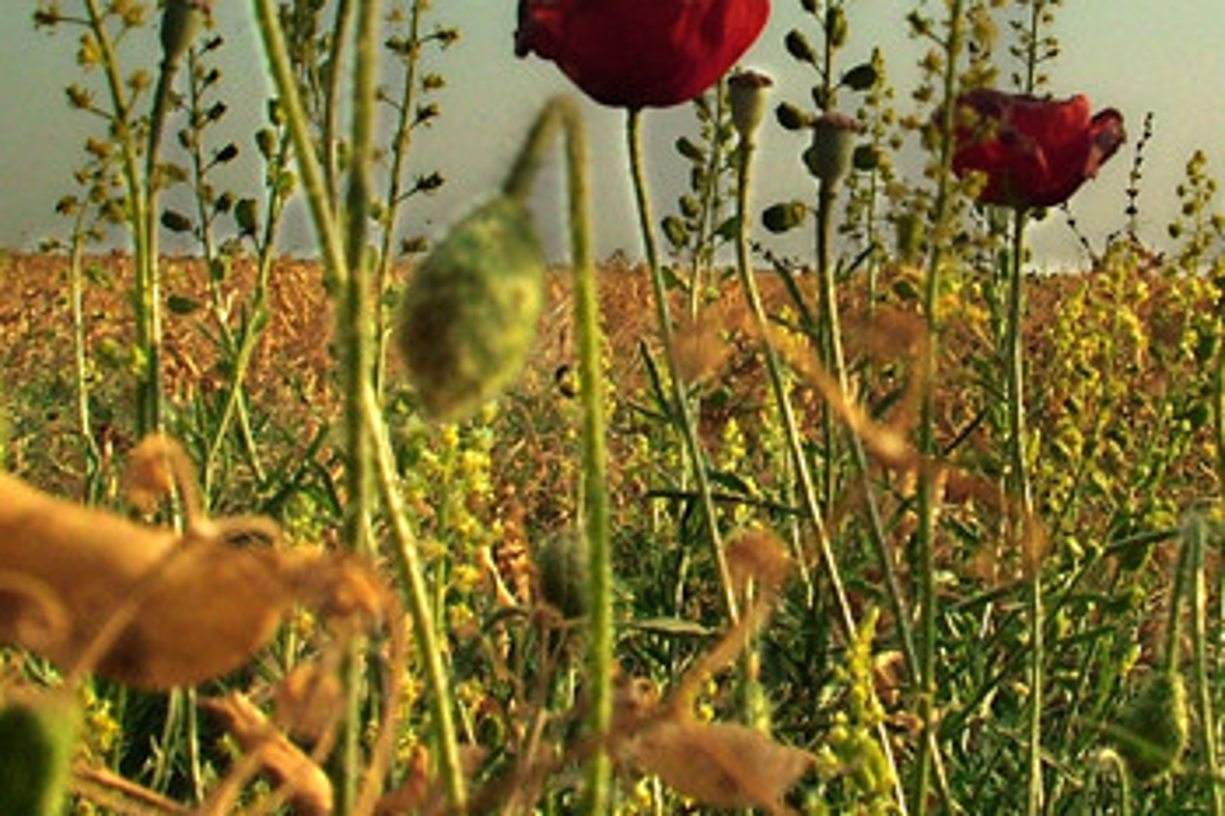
1. How far is the green poppy seed pod seen at (470,309) from me, looking through this camera?
(A) 32.4cm (B) 17.1cm
A
2. I'd like the distance from the camera to the surface at (197,586).
(A) 29.2cm (B) 55.7cm (C) 106.1cm (D) 202.3cm
A
